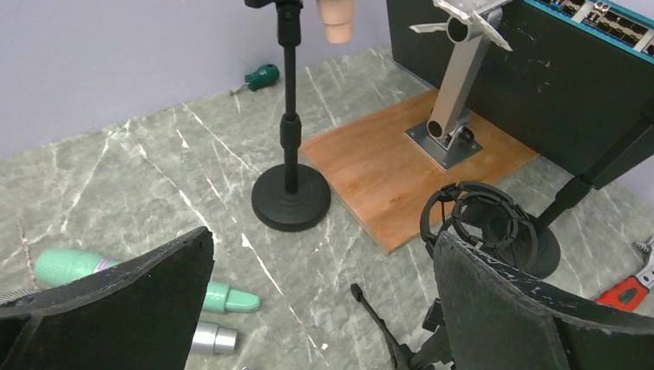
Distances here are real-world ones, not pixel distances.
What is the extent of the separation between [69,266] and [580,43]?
601 millimetres

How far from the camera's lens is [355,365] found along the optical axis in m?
0.406

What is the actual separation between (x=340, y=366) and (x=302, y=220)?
0.595 feet

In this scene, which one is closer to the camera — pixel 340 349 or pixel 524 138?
pixel 340 349

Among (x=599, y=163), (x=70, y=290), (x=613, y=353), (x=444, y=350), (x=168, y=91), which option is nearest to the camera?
(x=613, y=353)

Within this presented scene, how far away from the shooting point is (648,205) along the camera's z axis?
612 millimetres

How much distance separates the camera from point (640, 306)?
48.9cm

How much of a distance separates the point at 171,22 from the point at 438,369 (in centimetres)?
56.8

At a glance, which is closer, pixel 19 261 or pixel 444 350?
pixel 444 350

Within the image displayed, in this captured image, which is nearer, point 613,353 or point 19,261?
point 613,353

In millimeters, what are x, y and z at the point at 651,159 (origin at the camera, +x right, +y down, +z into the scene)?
(551, -43, 614)

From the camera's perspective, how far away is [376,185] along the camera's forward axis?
0.552m

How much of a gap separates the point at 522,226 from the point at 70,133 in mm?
601

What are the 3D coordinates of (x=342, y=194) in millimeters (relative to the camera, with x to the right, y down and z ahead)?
(23, 14, 535)

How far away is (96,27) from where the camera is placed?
487mm

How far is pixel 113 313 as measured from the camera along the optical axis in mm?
84

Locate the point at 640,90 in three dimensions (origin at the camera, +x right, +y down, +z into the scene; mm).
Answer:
(342, -104, 396)

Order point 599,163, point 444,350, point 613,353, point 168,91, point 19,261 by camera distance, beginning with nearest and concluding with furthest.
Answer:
point 613,353 < point 444,350 < point 599,163 < point 19,261 < point 168,91

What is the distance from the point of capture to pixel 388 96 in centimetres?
70.7

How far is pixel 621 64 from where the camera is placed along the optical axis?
0.389 meters

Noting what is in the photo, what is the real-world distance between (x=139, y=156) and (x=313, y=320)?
1.127ft

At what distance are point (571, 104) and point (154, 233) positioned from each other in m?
0.569

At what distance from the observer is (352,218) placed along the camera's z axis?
52.6 centimetres
